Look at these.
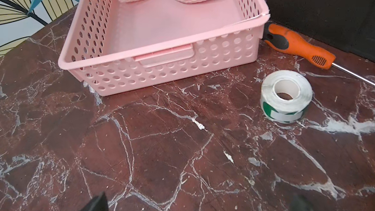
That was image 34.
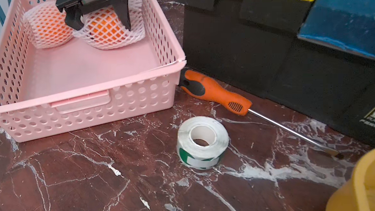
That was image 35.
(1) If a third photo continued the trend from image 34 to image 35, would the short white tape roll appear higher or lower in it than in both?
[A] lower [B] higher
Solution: A
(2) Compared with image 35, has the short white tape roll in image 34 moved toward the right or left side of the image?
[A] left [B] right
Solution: B
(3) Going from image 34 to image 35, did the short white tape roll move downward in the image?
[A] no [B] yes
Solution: B
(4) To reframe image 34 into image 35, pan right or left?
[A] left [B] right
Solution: B
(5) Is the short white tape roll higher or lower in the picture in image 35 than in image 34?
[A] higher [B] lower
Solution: B
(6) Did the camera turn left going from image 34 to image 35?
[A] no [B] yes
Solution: A
